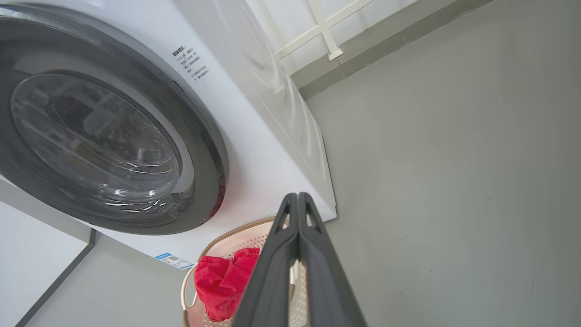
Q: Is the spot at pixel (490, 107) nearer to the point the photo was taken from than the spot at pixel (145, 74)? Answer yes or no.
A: No.
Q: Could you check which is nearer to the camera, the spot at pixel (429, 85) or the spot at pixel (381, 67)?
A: The spot at pixel (429, 85).
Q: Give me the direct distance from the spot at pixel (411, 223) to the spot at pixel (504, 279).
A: 17 cm.
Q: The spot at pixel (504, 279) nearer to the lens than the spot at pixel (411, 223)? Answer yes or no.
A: Yes.
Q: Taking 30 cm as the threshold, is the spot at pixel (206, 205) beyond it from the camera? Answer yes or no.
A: Yes.
